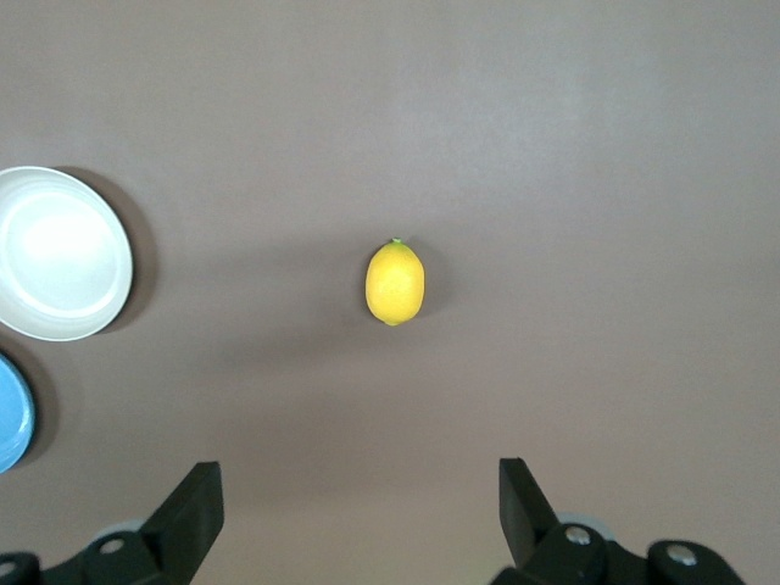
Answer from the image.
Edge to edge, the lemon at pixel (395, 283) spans 62 mm.
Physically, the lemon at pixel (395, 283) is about 91 mm in length.
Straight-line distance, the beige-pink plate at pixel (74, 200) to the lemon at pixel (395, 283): 367 mm.
